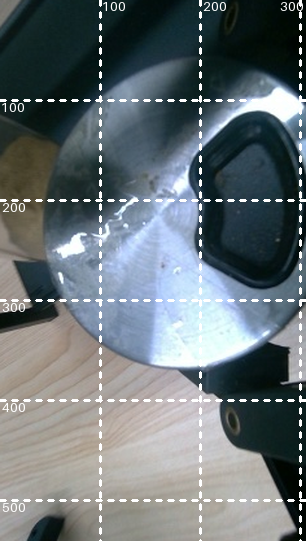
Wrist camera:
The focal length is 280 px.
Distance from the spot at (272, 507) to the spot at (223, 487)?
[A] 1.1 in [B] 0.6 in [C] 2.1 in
A
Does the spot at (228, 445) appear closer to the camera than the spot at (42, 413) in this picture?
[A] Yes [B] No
A
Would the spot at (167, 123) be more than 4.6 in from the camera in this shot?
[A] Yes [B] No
B
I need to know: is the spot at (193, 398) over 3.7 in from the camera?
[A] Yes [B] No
A
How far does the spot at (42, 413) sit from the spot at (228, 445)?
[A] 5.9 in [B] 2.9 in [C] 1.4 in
A
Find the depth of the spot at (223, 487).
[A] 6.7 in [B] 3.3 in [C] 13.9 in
A
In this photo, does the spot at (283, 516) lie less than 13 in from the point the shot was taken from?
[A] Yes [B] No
A
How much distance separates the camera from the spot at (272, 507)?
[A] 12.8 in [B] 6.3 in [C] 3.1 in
B
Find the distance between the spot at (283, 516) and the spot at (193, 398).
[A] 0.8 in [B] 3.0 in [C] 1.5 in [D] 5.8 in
B
